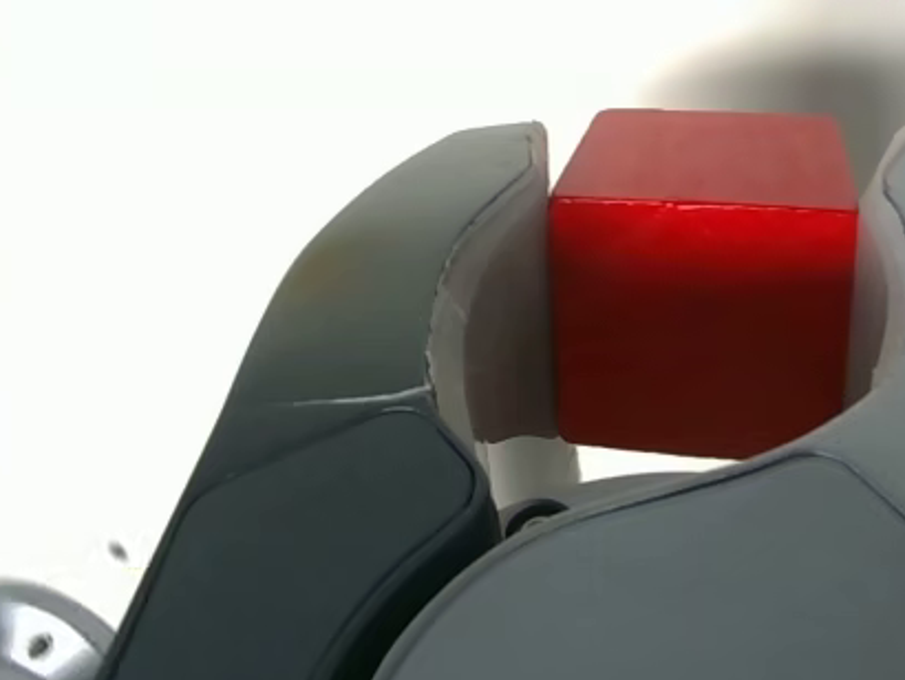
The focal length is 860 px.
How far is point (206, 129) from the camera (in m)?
0.291
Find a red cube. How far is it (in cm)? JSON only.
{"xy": [703, 277], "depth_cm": 11.0}
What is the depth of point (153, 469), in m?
0.357
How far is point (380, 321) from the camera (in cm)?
8.4
